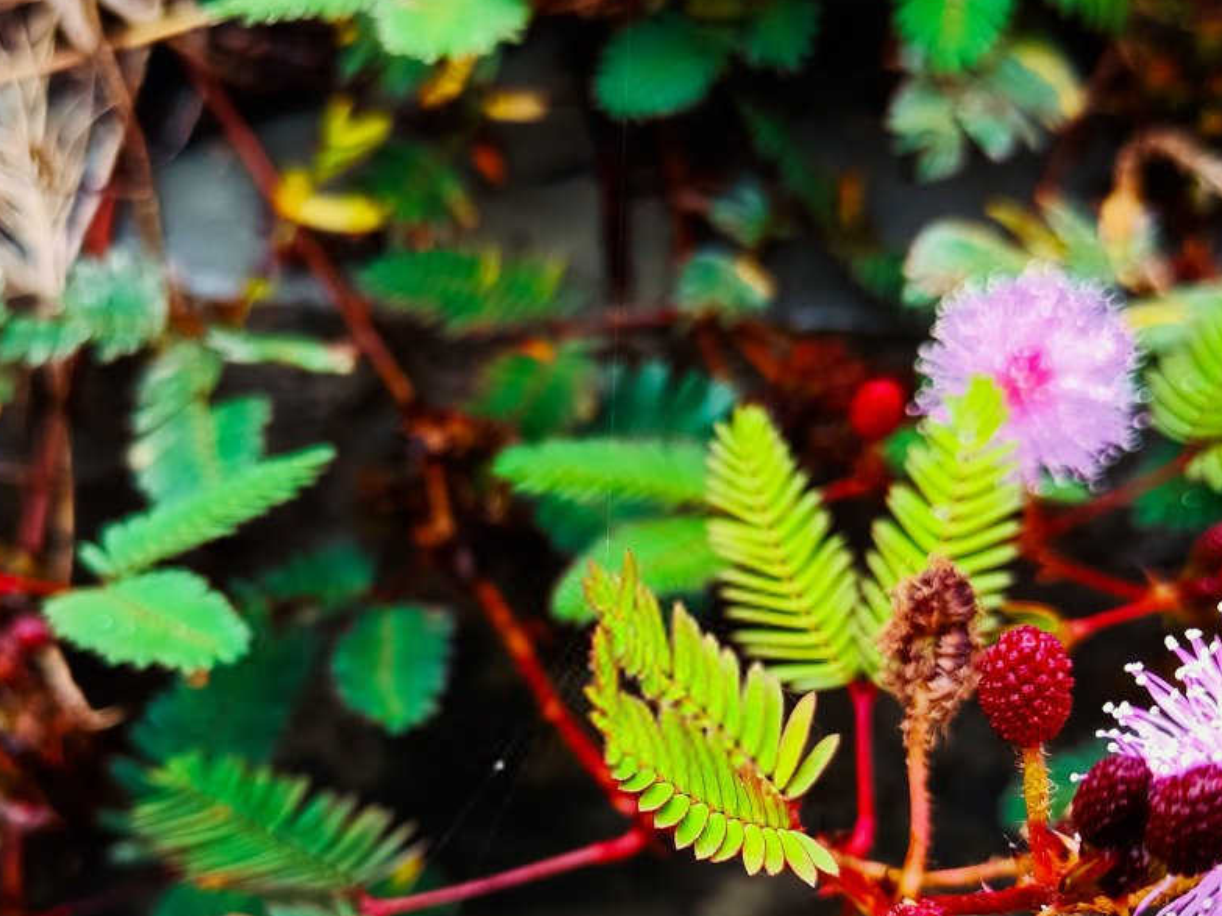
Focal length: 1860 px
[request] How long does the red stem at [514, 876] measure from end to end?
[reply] 2.0cm
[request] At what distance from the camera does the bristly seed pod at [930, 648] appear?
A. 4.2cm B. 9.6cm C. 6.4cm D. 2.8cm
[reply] B.
